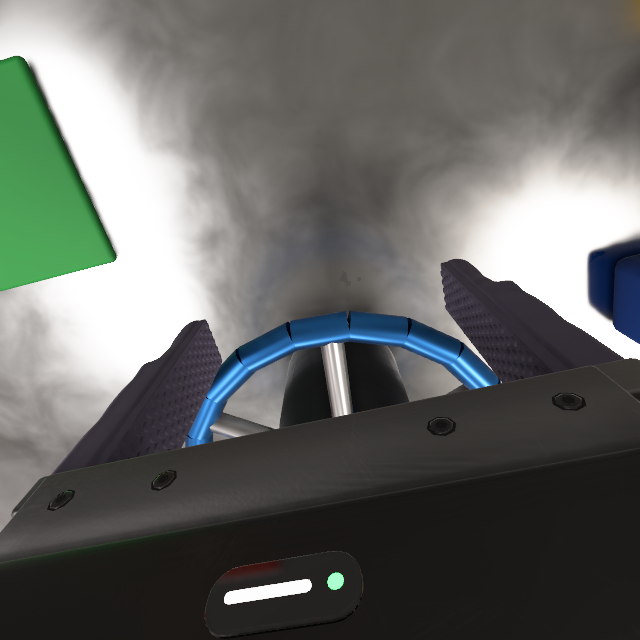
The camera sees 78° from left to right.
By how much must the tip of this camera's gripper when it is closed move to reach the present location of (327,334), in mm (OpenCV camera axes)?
(1, 10, 6)

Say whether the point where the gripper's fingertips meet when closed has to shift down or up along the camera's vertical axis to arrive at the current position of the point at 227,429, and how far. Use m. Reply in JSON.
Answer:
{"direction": "down", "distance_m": 0.063}

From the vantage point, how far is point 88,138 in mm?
256

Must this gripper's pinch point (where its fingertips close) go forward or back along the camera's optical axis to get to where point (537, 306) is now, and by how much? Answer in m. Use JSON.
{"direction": "back", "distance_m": 0.069}

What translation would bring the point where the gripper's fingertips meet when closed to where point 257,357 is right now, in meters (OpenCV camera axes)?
(-0.034, 0.021, 0.011)

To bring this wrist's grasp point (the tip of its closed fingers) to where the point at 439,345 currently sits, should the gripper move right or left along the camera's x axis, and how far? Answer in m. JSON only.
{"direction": "right", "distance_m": 0.056}

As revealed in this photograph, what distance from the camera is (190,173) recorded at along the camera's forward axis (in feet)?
0.866

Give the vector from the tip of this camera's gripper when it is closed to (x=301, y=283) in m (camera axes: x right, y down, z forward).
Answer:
(-0.016, -0.025, 0.108)

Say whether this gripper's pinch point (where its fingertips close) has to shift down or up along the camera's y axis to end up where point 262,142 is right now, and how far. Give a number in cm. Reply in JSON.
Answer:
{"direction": "up", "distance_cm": 11.3}

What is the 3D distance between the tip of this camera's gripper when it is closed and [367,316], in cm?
2.2

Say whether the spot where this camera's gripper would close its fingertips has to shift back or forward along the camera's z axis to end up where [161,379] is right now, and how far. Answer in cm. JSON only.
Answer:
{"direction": "back", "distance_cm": 4.8}

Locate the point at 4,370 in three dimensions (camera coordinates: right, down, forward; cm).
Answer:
(-26.1, 4.2, 32.5)

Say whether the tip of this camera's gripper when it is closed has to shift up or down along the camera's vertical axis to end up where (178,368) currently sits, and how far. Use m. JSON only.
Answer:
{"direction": "down", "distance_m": 0.021}

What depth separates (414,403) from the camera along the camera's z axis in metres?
0.074

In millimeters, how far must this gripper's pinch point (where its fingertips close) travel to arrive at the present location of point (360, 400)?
71

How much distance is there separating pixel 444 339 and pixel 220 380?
0.379 ft

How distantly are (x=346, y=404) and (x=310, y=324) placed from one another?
1.99 inches

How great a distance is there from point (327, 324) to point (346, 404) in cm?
4.8

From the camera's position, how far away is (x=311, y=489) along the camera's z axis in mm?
61

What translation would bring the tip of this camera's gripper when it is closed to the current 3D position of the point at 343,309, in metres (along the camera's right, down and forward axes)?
(0.015, -0.005, 0.116)
